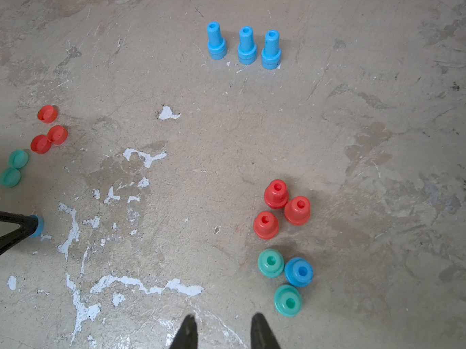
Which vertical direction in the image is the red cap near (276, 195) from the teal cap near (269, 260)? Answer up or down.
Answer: Up
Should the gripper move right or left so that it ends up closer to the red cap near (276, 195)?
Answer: Right
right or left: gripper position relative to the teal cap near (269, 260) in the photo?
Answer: Left
